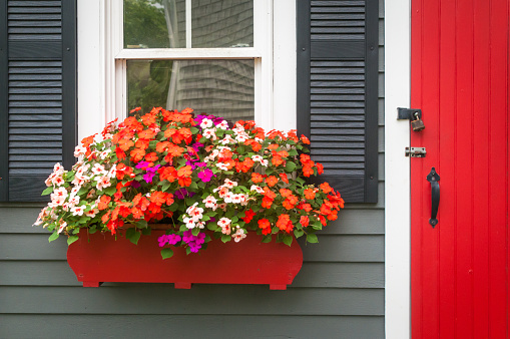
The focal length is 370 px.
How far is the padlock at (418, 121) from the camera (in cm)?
168.3
